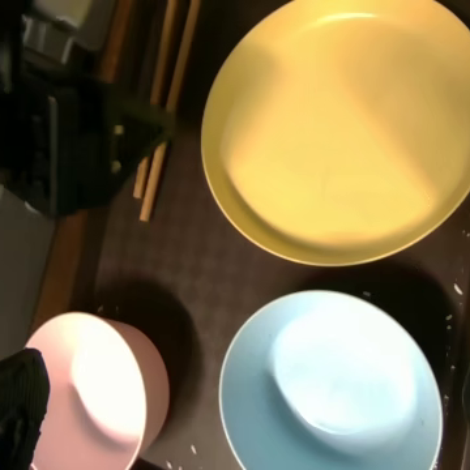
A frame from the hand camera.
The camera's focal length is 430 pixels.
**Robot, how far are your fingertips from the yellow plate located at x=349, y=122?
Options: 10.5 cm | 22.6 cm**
22.6 cm

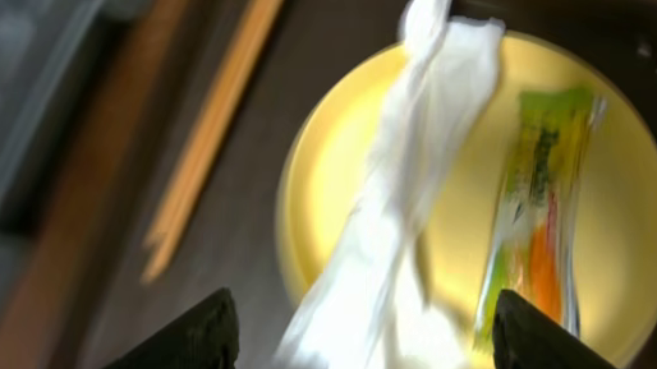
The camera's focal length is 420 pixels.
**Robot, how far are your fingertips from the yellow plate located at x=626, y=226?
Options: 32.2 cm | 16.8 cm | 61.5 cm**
16.8 cm

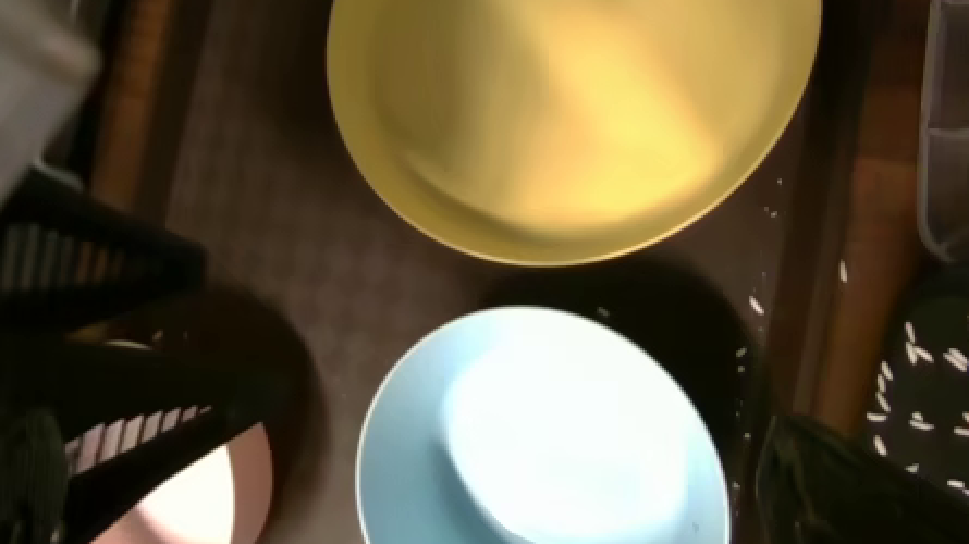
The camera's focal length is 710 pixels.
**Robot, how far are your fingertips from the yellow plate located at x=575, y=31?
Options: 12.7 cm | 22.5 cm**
22.5 cm

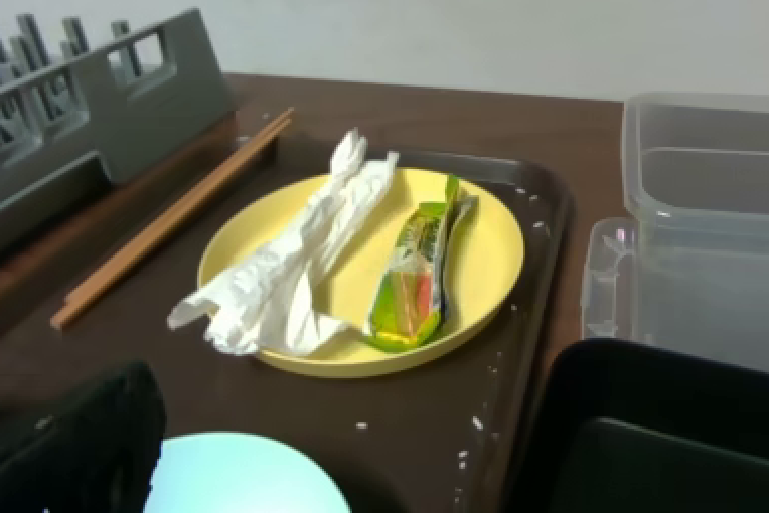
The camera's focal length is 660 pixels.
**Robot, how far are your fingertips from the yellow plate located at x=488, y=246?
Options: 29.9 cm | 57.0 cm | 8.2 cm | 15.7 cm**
29.9 cm

